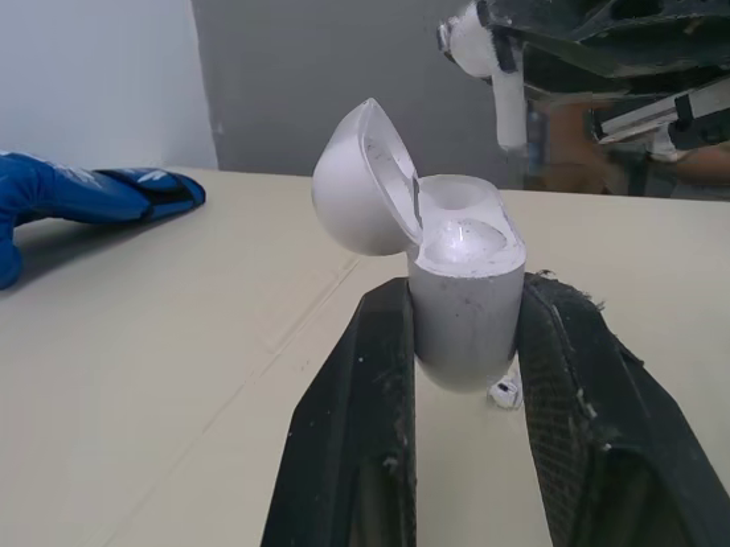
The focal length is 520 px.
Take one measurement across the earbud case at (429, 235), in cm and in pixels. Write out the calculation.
Real span ≈ 5.1 cm
Edges: (345, 115), (513, 355)
Span in the image = √((513 − 345)² + (355 − 115)²) = 293 px
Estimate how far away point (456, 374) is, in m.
0.09
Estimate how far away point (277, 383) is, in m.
0.30
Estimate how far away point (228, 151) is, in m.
0.85
